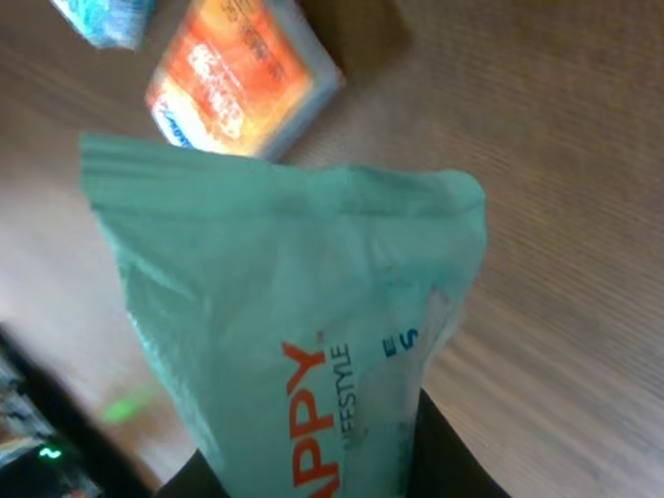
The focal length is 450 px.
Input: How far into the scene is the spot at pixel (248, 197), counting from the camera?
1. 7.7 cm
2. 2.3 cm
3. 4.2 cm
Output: 1
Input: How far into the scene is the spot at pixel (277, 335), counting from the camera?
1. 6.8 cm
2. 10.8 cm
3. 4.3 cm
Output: 1
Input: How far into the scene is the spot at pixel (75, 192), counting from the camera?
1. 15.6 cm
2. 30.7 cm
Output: 2
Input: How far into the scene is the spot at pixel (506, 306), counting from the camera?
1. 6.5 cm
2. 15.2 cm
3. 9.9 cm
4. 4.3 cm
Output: 2
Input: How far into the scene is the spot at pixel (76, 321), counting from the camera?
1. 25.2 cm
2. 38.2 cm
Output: 2
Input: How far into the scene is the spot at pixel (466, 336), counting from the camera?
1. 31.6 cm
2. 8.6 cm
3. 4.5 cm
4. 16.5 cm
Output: 4
